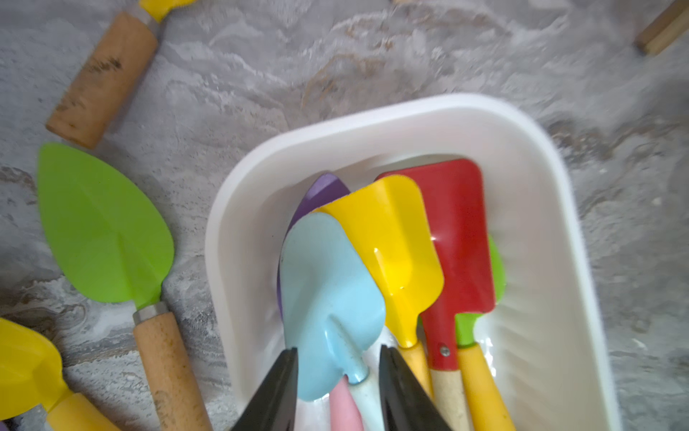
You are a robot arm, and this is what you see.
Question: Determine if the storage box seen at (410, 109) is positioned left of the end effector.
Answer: no

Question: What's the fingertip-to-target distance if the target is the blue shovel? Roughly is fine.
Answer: approx. 4 cm

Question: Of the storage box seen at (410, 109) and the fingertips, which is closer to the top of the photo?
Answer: the storage box seen at (410, 109)

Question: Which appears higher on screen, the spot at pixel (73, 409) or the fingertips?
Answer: the fingertips

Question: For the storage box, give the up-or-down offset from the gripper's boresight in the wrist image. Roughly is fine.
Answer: up 8 cm

